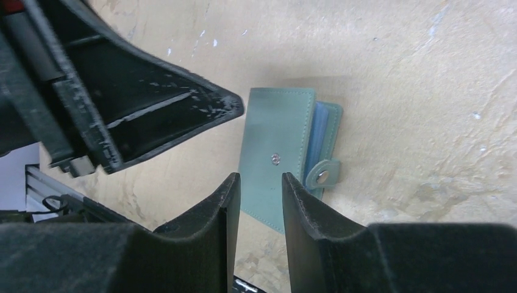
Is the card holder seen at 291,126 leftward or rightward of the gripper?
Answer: right
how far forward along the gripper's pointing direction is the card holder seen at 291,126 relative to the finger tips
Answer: 0.048 meters
